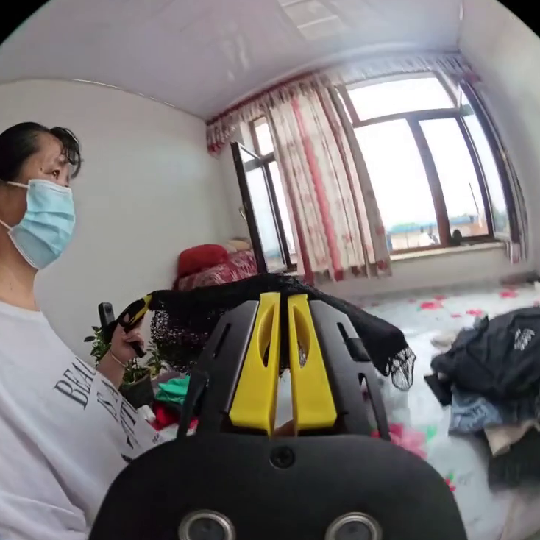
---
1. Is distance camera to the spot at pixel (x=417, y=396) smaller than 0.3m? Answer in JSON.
{"value": false}
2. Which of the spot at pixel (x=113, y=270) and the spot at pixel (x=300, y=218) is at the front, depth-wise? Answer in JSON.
{"value": "spot at pixel (x=113, y=270)"}
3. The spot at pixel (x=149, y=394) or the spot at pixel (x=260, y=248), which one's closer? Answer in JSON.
{"value": "spot at pixel (x=149, y=394)"}
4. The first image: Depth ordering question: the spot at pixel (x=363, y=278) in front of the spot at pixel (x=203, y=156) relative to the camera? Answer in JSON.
{"value": true}
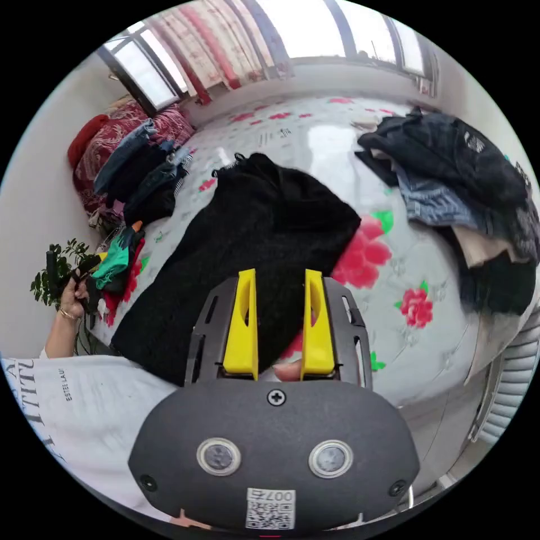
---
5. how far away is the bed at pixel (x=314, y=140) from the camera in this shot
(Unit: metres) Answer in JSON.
{"value_m": 0.48}
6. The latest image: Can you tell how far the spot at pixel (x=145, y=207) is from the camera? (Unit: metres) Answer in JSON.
{"value_m": 0.54}
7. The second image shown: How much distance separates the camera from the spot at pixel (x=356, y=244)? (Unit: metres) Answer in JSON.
{"value_m": 0.30}
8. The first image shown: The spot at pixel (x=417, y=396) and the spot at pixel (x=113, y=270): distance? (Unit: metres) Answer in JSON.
{"value_m": 2.06}
